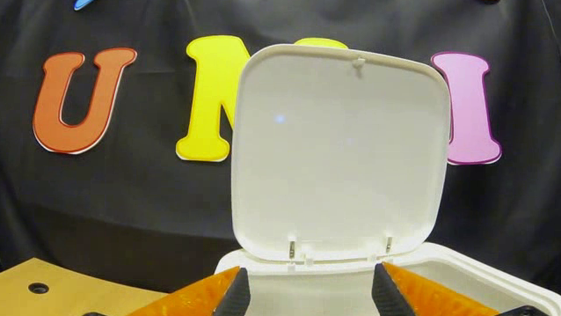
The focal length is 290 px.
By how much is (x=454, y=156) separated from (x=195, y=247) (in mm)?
590

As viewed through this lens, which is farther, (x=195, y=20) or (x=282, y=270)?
(x=195, y=20)

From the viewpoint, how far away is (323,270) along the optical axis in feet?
0.663

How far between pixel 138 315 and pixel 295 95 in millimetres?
188

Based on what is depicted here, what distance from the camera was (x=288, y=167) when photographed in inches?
8.31

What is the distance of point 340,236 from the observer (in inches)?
8.63

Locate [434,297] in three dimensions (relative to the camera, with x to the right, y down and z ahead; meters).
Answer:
(0.066, 0.071, 0.096)

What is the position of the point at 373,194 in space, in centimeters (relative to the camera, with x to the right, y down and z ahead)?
(7.6, 3.5, 22.0)

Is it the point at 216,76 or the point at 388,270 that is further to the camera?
the point at 216,76

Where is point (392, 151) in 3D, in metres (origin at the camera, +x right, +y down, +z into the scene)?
(0.093, -0.006, 0.219)

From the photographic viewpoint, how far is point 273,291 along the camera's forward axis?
0.198 metres

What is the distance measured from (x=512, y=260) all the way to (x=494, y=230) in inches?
5.96

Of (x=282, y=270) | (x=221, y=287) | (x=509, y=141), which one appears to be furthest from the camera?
(x=509, y=141)

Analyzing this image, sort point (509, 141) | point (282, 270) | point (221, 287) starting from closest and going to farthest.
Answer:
point (221, 287)
point (282, 270)
point (509, 141)

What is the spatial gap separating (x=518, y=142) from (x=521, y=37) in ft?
1.218

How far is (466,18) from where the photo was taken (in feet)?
1.826

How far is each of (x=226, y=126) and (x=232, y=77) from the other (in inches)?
4.54

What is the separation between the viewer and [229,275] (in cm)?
14.2

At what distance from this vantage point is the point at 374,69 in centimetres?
21.2

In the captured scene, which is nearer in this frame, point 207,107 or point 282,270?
point 282,270

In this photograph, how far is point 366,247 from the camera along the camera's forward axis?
0.726 feet

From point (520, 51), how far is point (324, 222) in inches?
31.25

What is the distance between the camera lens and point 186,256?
0.522m
